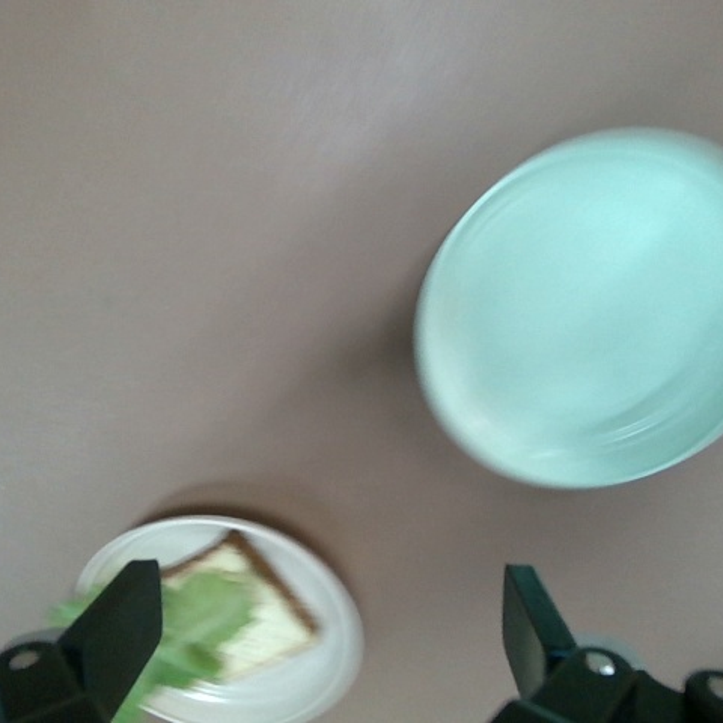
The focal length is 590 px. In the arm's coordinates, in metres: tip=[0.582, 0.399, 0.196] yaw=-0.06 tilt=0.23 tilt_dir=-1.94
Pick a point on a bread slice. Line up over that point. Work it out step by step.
Bread slice: pixel (283, 628)
Spot straight below the gripper: (377, 351)
Gap right in the picture ≈ -0.070 m
Gap up in the picture ≈ -0.209 m
Picture right, in the arm's axes = (cos(yaw), sin(yaw)) = (cos(-0.06), sin(-0.06)) = (0.998, -0.060)
Picture up, in the arm's axes = (-sin(yaw), cos(yaw)) = (0.060, 0.998)
Move = gap right × picture right + gap up × picture up = -0.070 × (0.998, -0.060) + (-0.209) × (0.060, 0.998) = (-0.082, -0.204) m
New position = tip + move = (0.582, 0.399) + (-0.082, -0.204) = (0.500, 0.195) m
Distance to move = √((-0.082)² + (-0.204)²) = 0.220 m
Lined up before moving (within 0.02 m)? 0.220 ≥ 0.02, so no
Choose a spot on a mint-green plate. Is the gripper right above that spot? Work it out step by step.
Mint-green plate: pixel (610, 300)
Spot straight below the gripper: (377, 351)
Gap right in the picture ≈ 0.134 m
Gap up in the picture ≈ 0.033 m
Picture right, in the arm's axes = (cos(yaw), sin(yaw)) = (cos(-0.06), sin(-0.06)) = (0.998, -0.060)
Picture up, in the arm's axes = (-sin(yaw), cos(yaw)) = (0.060, 0.998)
Move = gap right × picture right + gap up × picture up = 0.134 × (0.998, -0.060) + 0.033 × (0.060, 0.998) = (0.136, 0.025) m
New position = tip + move = (0.582, 0.399) + (0.136, 0.025) = (0.718, 0.424) m
Distance to move = √(0.136² + 0.025²) = 0.138 m
Lined up (within 0.02 m)? 0.138 ≥ 0.02, so no
